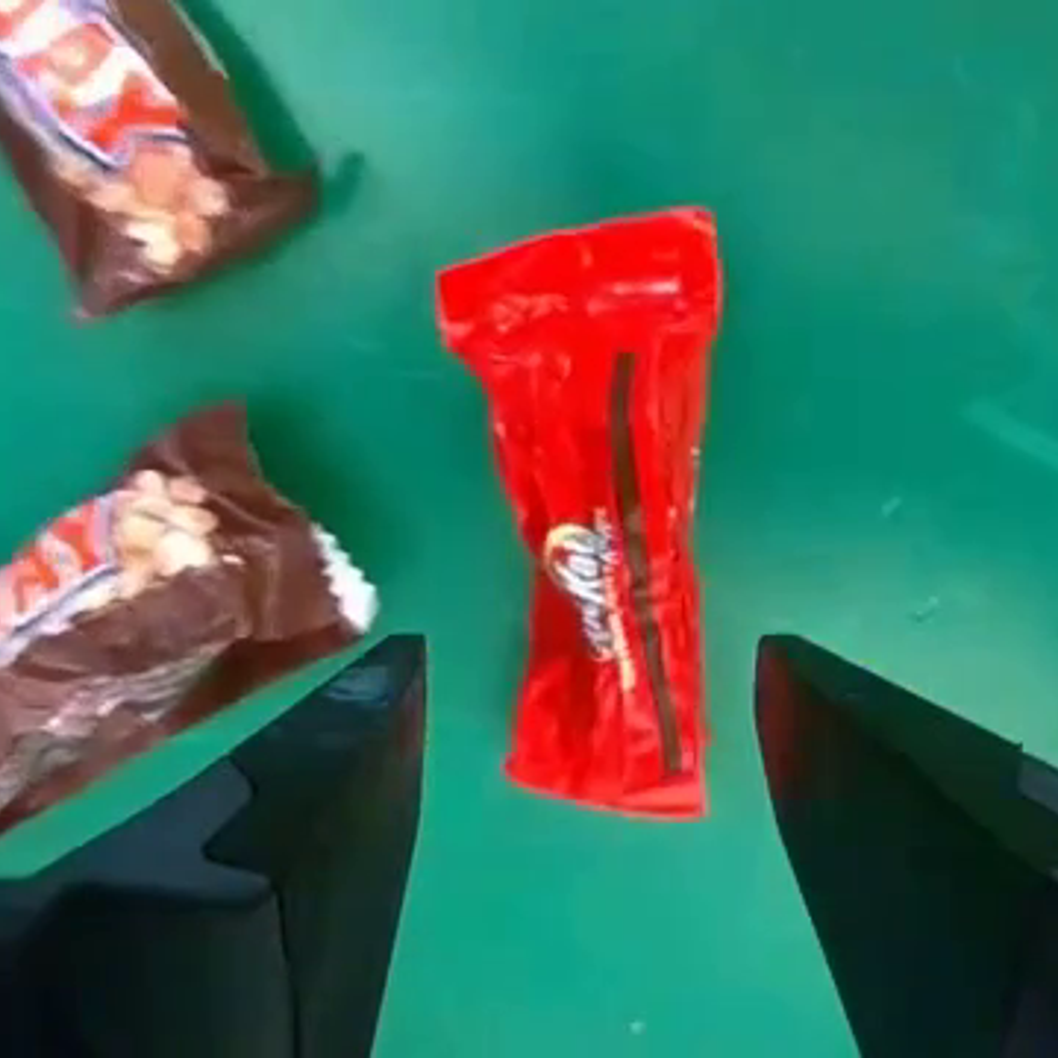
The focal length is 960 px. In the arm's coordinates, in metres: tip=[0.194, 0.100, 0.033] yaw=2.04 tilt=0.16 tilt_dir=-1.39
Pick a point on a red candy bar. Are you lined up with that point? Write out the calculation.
Red candy bar: at (606, 545)
Where the gripper would land: (626, 622)
Offset right in the picture ≈ -0.004 m
Offset up in the picture ≈ 0.011 m
Picture right, in the arm's axes = (cos(yaw), sin(yaw)) = (cos(2.04), sin(2.04)) = (-0.452, 0.892)
Picture up, in the arm's axes = (-sin(yaw), cos(yaw)) = (-0.892, -0.452)
Move = offset right × picture right + offset up × picture up = -0.004 × (-0.452, 0.892) + 0.011 × (-0.892, -0.452) = (-0.008, -0.009) m
New position = tip + move = (0.194, 0.100) + (-0.008, -0.009) = (0.186, 0.091) m
Length of the move = √((-0.008)² + (-0.009)²) = 0.012 m
Lined up (within 0.02 m)? 0.012 < 0.02, so yes
